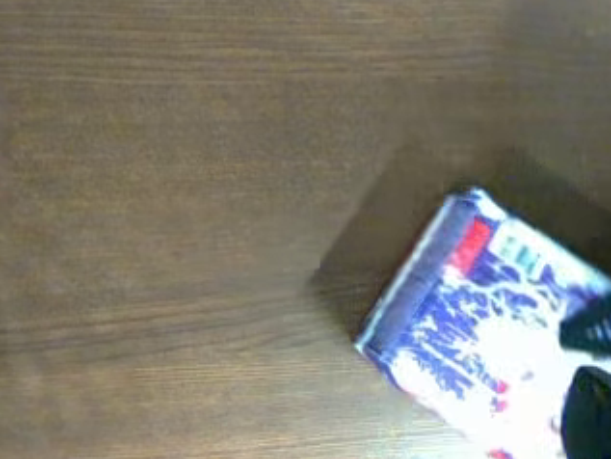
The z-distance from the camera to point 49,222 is 37.3 centimeters.
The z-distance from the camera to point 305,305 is 40.6 centimeters.
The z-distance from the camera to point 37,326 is 37.2 centimeters.
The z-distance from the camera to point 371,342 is 38.9 centimeters.
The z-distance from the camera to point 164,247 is 38.8 centimeters.
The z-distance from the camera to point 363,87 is 41.5 centimeters.
